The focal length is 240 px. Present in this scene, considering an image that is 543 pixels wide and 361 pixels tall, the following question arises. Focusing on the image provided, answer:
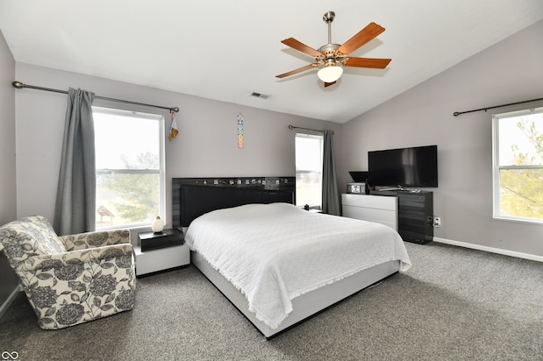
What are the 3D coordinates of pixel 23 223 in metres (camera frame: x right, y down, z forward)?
(-2.10, 0.37, 2.06)

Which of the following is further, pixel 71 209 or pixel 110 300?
pixel 71 209

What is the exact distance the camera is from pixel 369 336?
1812 millimetres

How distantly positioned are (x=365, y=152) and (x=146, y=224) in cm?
453

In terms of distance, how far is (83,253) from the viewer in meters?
1.99

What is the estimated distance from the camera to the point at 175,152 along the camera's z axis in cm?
358

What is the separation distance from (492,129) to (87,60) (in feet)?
18.3

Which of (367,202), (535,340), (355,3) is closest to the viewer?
(535,340)

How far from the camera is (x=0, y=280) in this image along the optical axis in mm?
2196

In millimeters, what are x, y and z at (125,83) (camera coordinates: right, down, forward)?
(-1960, -1296, 3246)

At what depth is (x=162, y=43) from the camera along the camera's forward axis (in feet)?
8.92

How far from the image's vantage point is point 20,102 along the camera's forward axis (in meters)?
2.67

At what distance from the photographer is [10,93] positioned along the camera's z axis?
8.33 ft

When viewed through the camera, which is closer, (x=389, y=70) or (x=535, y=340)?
(x=535, y=340)

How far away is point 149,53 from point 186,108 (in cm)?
95

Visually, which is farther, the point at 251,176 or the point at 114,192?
the point at 251,176

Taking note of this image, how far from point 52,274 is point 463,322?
333cm

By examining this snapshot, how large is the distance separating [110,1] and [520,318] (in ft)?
14.8

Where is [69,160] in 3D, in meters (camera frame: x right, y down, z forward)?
(-2.31, -0.22, 2.78)

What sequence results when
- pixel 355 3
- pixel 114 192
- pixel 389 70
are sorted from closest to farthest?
pixel 355 3, pixel 114 192, pixel 389 70

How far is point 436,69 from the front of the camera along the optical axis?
4.08m

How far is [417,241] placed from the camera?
4174mm

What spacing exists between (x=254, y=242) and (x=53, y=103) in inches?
113
